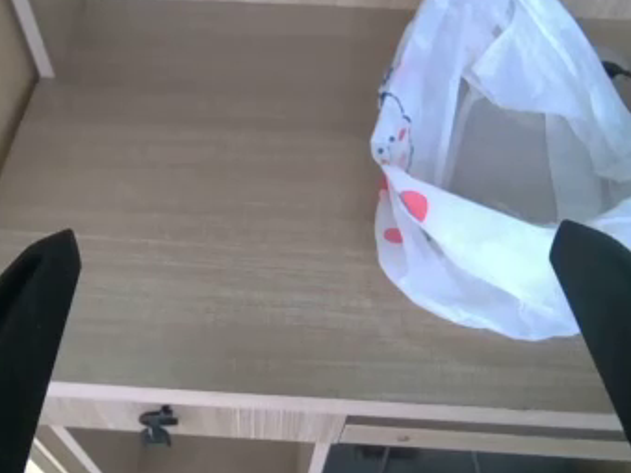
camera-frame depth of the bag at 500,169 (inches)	22.5
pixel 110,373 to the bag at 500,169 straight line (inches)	14.8
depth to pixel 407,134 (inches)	19.7
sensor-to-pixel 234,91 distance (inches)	24.1
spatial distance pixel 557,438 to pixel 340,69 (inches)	15.8
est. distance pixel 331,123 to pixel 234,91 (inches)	4.0
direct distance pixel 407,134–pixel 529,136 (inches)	6.3
